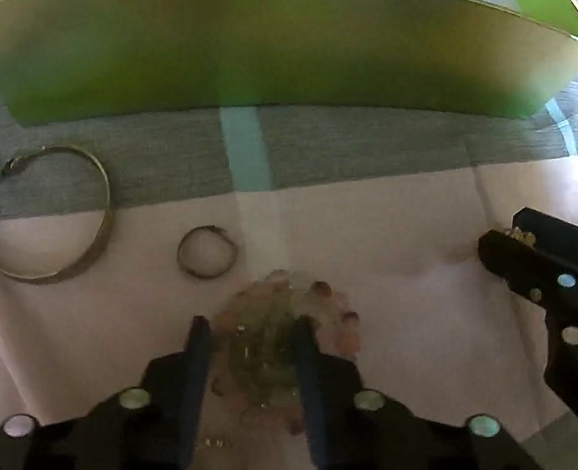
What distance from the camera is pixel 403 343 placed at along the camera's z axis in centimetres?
14.0

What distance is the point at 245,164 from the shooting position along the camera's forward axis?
14.9 cm

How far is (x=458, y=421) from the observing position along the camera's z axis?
0.134 meters

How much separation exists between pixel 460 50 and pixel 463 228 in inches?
3.01

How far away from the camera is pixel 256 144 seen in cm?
15.3

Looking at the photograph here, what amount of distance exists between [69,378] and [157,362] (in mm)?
50

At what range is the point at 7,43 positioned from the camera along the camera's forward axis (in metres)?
0.089

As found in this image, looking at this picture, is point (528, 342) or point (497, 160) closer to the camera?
point (528, 342)

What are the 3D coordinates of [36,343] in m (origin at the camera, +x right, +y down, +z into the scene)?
(-0.088, 0.039, 0.112)

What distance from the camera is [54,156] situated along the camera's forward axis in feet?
0.440

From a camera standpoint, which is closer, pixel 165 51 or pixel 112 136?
pixel 165 51

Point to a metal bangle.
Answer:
(46, 214)

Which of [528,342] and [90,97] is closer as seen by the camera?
[90,97]

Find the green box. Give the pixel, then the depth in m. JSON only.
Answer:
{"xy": [249, 48], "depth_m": 0.123}

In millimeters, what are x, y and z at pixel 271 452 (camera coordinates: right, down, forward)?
(-4, 75, 118)

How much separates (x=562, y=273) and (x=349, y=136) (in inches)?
4.07

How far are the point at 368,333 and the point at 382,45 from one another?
107mm

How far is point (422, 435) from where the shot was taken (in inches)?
2.72

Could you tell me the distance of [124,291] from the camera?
125 mm
